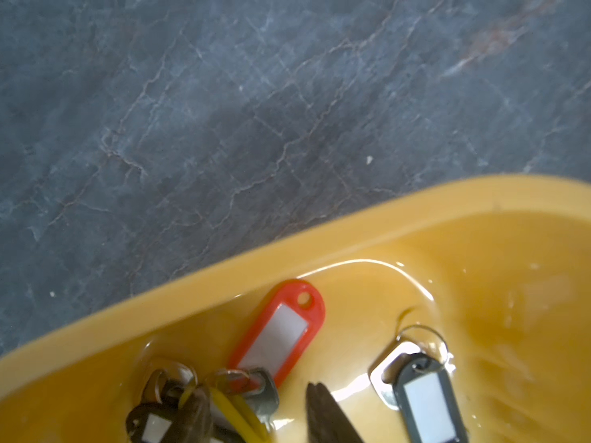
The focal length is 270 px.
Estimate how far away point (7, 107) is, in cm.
10.3
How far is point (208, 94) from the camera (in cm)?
10.5
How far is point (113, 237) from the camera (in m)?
0.11
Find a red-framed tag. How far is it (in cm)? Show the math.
Pixel: (273, 346)
Edge pixels: (258, 367), (313, 287)
Apparent span = √((313 − 258)² + (367 − 287)²) = 97 px
Actual span ≈ 3.6 cm
Distance = focal length × actual span / apparent span = 270 × 3.6 / 97 = 10.0 cm
